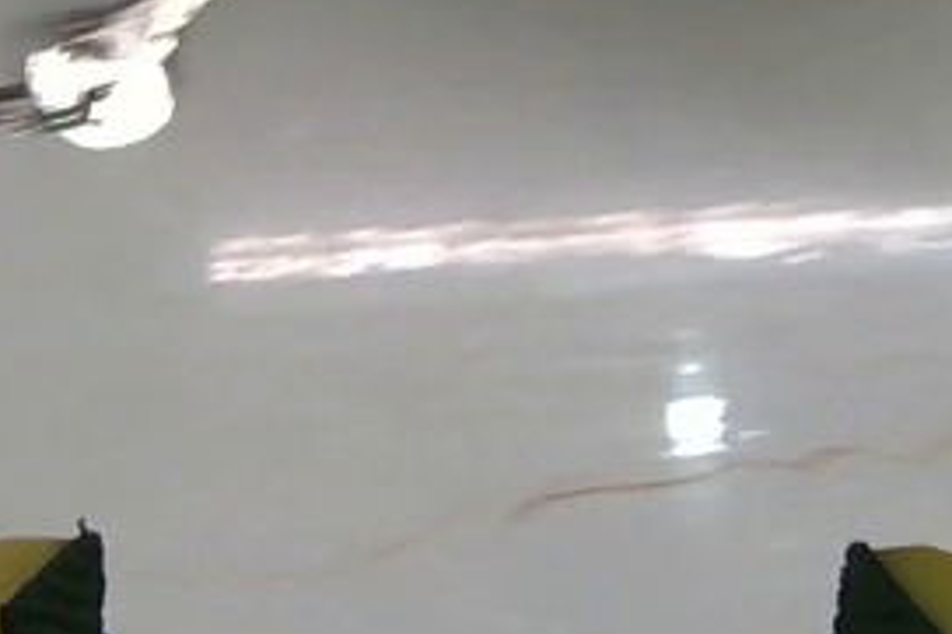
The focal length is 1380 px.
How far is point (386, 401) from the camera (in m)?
0.164
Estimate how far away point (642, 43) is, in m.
0.144
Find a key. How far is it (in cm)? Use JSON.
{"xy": [117, 78], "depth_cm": 15.8}
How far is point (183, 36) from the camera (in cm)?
15.5
